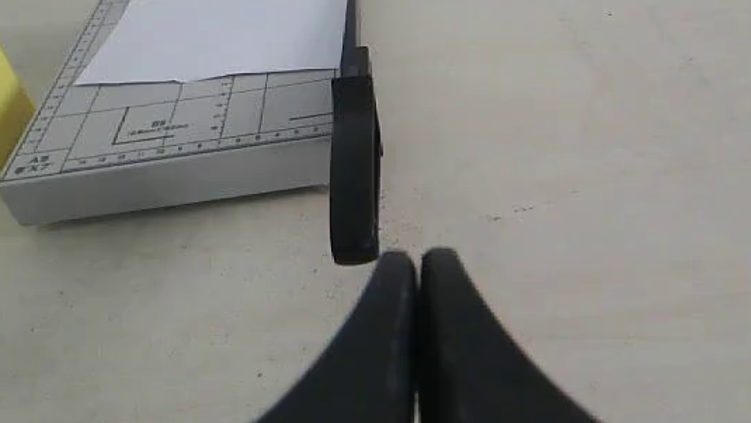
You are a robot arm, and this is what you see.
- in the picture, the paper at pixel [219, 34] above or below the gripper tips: above
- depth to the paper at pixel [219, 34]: 44.7 cm
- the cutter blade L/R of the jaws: left
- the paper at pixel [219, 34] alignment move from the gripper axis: left 12.6 cm; down 3.6 cm
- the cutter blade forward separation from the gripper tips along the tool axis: 16.2 cm
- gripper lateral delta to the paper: left 12.6 cm
